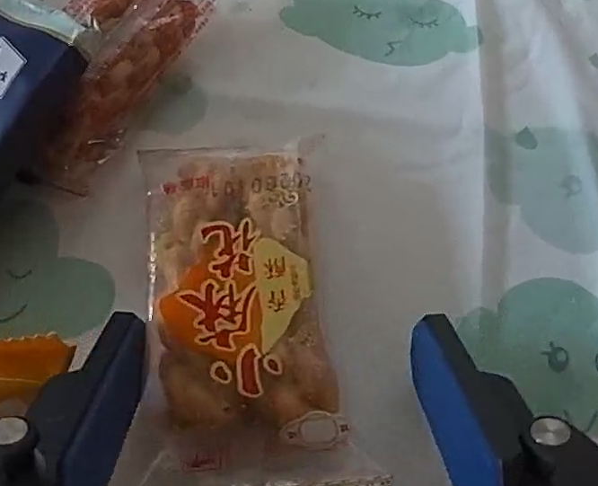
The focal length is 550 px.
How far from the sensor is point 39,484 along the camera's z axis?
0.222 ft

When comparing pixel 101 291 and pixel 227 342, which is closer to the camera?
pixel 227 342

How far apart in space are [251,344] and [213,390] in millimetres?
13

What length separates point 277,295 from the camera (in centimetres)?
12.0

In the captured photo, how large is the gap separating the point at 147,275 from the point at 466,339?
0.277ft

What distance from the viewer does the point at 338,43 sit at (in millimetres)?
182

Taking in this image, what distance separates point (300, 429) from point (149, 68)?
0.113 m

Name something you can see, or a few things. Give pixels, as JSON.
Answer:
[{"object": "clear twist-snack bag", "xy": [243, 318]}]

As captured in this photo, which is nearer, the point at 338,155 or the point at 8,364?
the point at 8,364

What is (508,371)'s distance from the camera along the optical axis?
0.131 meters

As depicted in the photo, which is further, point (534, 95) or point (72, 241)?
point (534, 95)

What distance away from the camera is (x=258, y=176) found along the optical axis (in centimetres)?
13.5

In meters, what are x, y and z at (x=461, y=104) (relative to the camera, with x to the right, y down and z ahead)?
(0.053, -0.044, 0.169)

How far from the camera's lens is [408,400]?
0.421 ft

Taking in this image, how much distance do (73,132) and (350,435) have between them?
11.1cm

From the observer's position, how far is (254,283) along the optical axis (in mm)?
121

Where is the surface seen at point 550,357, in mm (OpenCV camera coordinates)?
(65, 31, 132)

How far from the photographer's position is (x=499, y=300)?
140mm
